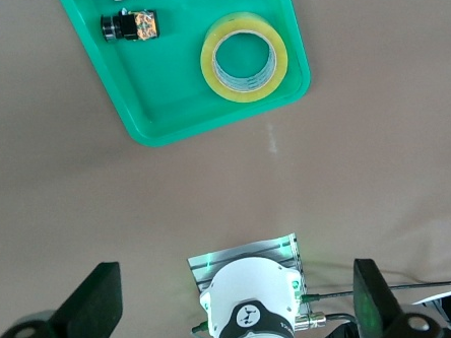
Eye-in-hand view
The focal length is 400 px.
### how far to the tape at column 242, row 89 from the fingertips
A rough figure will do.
15 inches, roughly.

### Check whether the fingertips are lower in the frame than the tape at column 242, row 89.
Yes.

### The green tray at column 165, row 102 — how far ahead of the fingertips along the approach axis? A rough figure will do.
Approx. 16 inches.

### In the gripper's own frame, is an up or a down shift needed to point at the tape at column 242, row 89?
In the gripper frame, the vertical direction toward the tape at column 242, row 89 is up.

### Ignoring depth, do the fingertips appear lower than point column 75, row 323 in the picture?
No.

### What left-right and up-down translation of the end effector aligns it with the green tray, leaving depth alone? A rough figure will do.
Shift it 5 inches to the left and 2 inches up.

